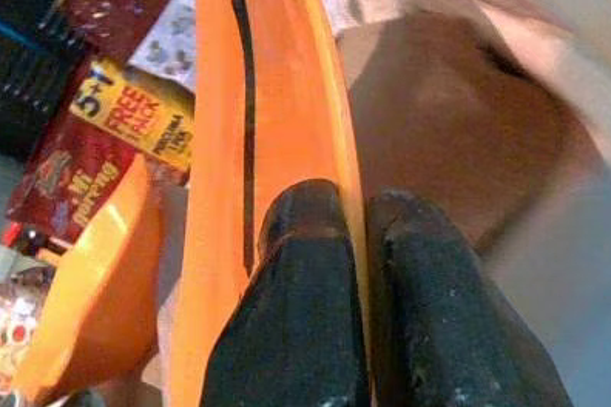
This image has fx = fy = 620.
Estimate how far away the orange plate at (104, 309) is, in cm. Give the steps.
Actual size ≈ 13.2 cm
Endpoints: (74, 390), (151, 187)
Size in pixels = √((151 - 74)² + (390 - 187)²) = 217 px
Depth = focal length × actual size / size in pixels = 620 × 13.2 / 217 = 37.7 cm
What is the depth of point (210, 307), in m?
0.222
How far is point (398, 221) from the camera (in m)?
0.080
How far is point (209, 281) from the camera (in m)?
0.228
